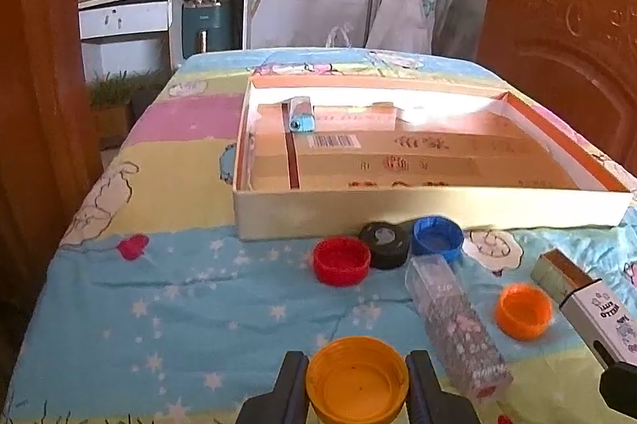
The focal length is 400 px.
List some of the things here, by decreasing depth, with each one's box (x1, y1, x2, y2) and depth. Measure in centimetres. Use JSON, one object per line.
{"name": "shallow cardboard box", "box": [233, 75, 630, 240], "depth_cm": 25.9}
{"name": "blue bottle cap", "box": [412, 216, 464, 263], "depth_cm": 24.1}
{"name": "black bottle cap", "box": [359, 222, 411, 270], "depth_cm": 22.4}
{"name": "red bottle cap", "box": [312, 236, 371, 287], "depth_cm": 21.8}
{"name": "orange bottle cap", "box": [494, 284, 554, 341], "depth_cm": 20.0}
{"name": "clear plastic tube", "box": [406, 255, 512, 401], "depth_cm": 17.1}

